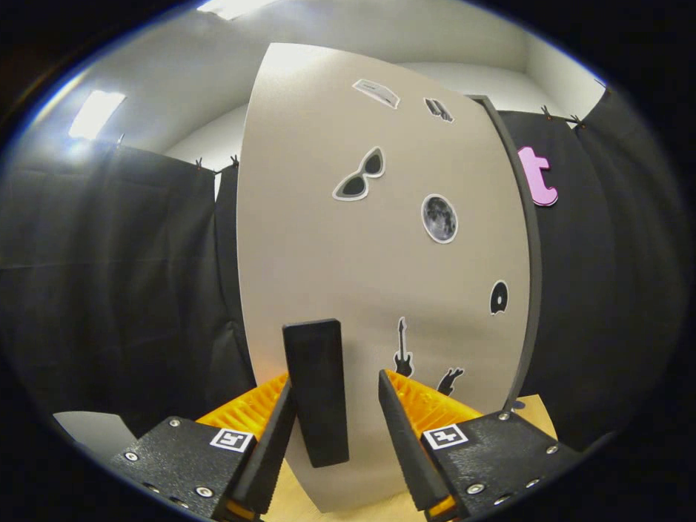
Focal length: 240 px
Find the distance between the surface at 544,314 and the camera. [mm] roughly 639 mm
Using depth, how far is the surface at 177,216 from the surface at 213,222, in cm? roughly 23 cm
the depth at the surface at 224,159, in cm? roughly 136 cm
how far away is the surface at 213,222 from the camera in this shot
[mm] roughly 1164 mm
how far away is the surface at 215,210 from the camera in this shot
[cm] roughly 118 cm
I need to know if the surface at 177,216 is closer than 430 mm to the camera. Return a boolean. false
